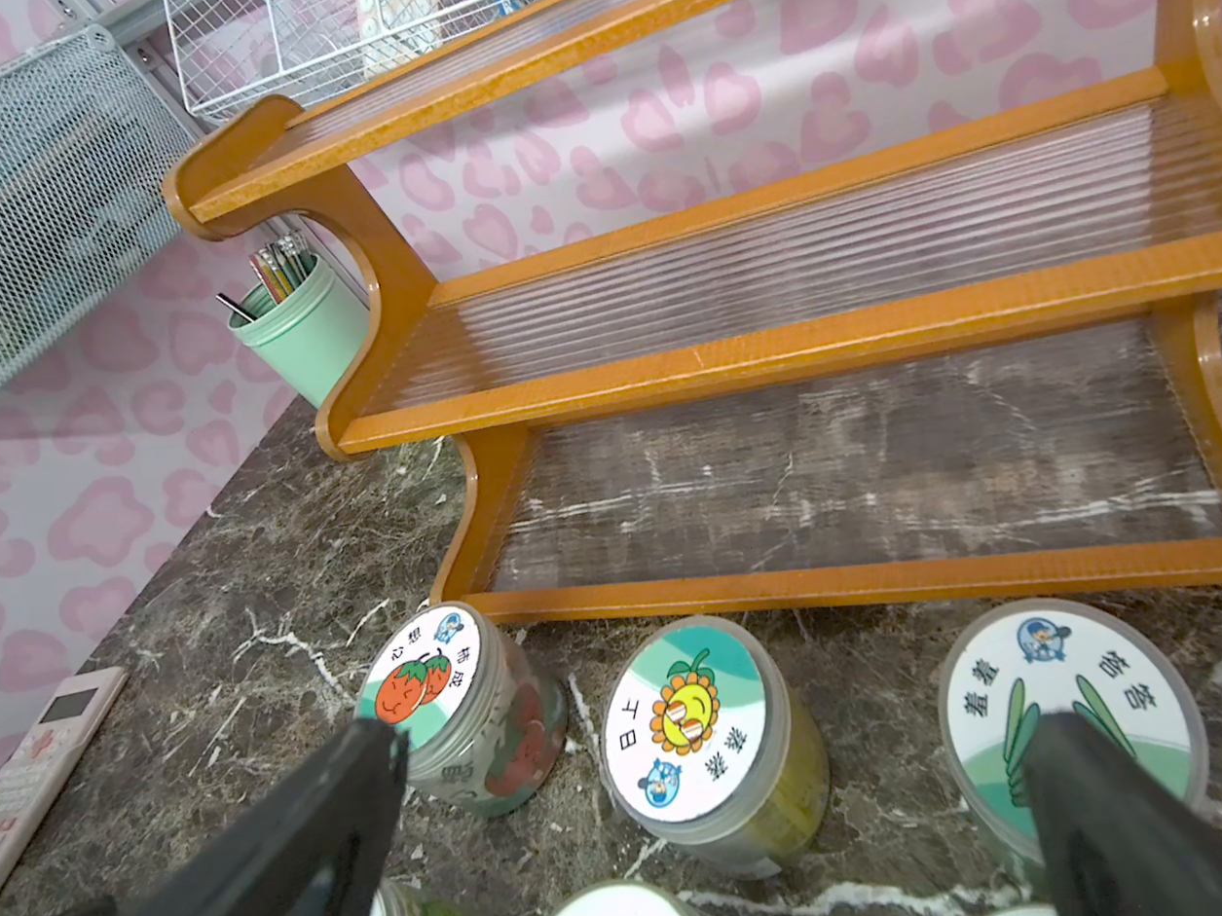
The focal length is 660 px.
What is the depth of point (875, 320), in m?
0.29
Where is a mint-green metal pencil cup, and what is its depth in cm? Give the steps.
Pixel: (306, 334)
Opposite edges: (270, 365), (343, 282)
Span in the image = sqrt((343 - 270)**2 + (365 - 282)**2) = 111 px
Actual span ~ 10.5 cm
Distance = focal length * actual span / span in the image = 660 * 10.5 / 111 = 62.4 cm
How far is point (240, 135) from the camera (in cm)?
38.2
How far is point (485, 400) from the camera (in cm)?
37.2
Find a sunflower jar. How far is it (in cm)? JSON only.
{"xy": [715, 759], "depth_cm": 27.4}
